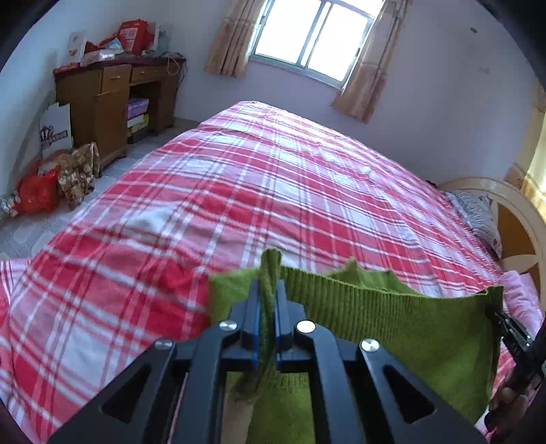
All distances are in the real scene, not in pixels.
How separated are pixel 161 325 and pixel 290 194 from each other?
0.283 meters

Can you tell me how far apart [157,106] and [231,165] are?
1.688 metres

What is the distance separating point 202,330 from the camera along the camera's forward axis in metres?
0.153

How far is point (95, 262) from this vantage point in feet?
0.498

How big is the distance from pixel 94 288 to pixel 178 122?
85.73 inches

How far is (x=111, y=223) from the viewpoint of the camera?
191 mm

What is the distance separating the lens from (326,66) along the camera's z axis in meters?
1.446

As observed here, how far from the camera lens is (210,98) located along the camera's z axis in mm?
1659

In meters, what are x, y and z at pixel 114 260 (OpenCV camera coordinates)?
(-0.147, 0.026, 0.161)

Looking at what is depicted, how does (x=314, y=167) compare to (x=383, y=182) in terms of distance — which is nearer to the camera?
(x=314, y=167)

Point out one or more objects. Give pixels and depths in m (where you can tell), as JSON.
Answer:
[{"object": "red plaid cover", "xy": [273, 191], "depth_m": 0.340}, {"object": "headboard", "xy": [515, 219]}, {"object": "wooden desk", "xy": [102, 102]}, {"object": "small green knitted sweater", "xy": [402, 328], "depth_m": 0.145}]

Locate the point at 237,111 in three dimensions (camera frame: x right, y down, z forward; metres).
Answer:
(-0.119, -0.490, 0.737)

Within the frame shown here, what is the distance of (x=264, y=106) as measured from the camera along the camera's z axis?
1.009 metres

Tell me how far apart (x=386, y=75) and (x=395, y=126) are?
21.52 inches

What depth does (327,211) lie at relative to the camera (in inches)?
14.19

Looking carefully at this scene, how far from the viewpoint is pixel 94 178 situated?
92.7 cm

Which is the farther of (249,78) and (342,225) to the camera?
(249,78)

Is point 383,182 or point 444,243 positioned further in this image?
point 383,182
